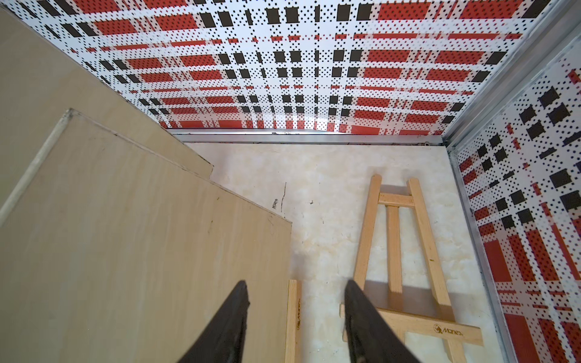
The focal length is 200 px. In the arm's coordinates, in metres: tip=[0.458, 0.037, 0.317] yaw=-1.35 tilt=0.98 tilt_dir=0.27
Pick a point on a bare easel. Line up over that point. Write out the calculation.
Bare easel: pixel (395, 251)
Going straight down, the gripper lands at: (304, 301)
Error right in the image: about 0.167 m
Error up in the image: about 0.075 m
Image right, in the arm's axes = (cos(yaw), sin(yaw)) = (cos(-1.35), sin(-1.35)) = (0.219, -0.976)
Image up, in the arm's axes = (-sin(yaw), cos(yaw)) = (0.976, 0.219)
Move = error right * image right + error up * image up = 0.167 * (0.219, -0.976) + 0.075 * (0.976, 0.219) = (0.110, -0.147) m
Goal = tip + move = (0.458, 0.037) + (0.110, -0.147) = (0.568, -0.110) m
Length of the move = sqrt(0.110^2 + (-0.147)^2) = 0.184 m
Lined up already (within 0.02 m)? 0.184 >= 0.02, so no
